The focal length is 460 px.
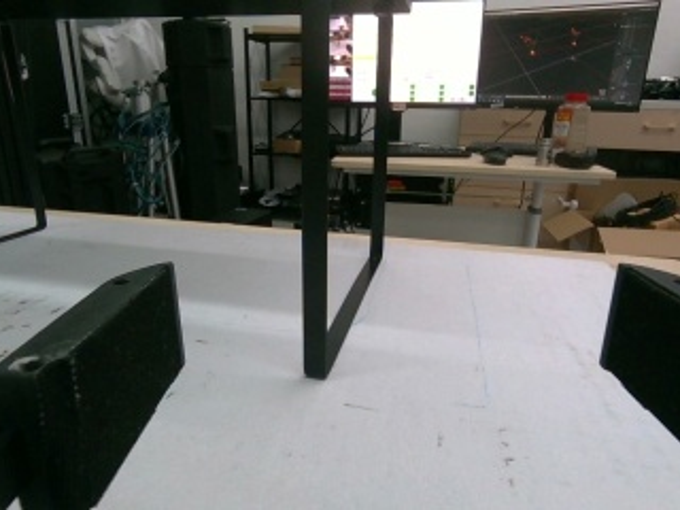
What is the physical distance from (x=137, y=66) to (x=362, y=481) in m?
2.757

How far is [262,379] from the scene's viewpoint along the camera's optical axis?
0.757 feet

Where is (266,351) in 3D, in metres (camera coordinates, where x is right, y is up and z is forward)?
(-0.040, -0.053, 0.256)

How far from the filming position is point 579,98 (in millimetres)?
1316

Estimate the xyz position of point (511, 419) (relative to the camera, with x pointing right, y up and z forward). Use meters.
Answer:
(0.076, -0.073, 0.203)

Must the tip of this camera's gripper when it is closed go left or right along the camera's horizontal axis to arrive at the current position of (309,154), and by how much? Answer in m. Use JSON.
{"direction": "left", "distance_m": 0.024}

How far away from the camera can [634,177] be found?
225.6 cm

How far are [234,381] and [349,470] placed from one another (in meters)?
0.081

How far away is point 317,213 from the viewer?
0.666 ft

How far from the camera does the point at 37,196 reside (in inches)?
18.76

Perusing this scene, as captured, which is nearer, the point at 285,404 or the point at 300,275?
the point at 285,404

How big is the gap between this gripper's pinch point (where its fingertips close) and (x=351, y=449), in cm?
10.2

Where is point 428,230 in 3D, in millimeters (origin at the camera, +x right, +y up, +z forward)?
(343, 95, 1791)

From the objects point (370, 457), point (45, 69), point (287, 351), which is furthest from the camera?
point (45, 69)

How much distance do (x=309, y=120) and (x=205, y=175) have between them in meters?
2.394

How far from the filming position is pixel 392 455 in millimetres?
182

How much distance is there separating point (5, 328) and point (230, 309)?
13.1 centimetres

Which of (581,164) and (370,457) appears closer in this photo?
(370,457)

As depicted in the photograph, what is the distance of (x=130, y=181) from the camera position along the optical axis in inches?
90.23

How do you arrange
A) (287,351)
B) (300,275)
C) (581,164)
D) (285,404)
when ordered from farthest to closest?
(581,164)
(300,275)
(287,351)
(285,404)

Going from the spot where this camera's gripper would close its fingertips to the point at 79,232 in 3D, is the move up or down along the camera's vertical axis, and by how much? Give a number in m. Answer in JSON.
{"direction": "up", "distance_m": 0.029}

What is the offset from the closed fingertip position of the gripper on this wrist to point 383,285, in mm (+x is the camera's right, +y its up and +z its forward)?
(22, -17, 239)

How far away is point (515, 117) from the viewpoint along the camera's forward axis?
2319mm

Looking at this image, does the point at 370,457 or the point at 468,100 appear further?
the point at 468,100

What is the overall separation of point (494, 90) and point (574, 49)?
0.269 m

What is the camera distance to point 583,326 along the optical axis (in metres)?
0.290

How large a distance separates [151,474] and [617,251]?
2082 millimetres
